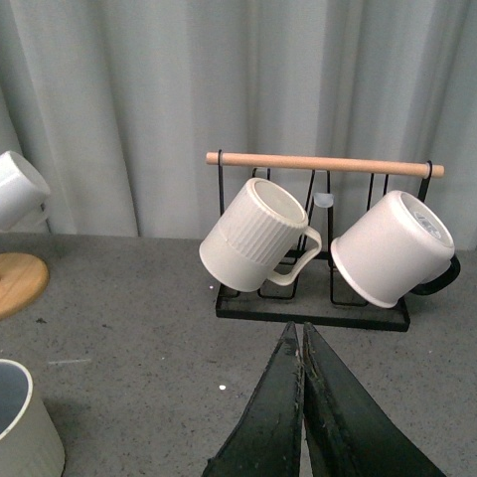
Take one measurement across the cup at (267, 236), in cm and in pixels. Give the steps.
True size ≈ 11.5 cm
Edge pixels: (230, 287), (295, 199)
Size in pixels = √((295 - 230)² + (287 - 199)²) = 109 px
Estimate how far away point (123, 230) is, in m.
0.615
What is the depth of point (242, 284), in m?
0.413
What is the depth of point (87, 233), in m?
0.619
